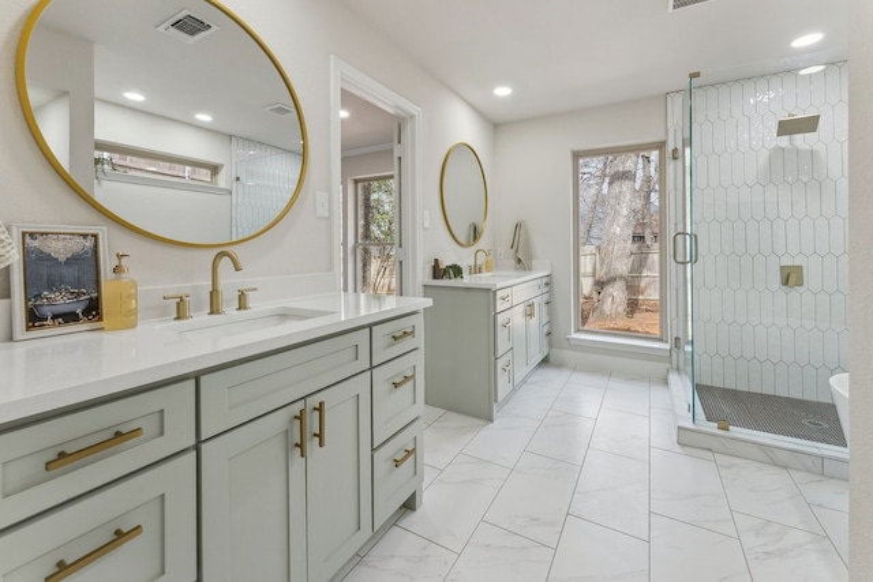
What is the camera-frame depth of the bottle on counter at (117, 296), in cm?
109.9
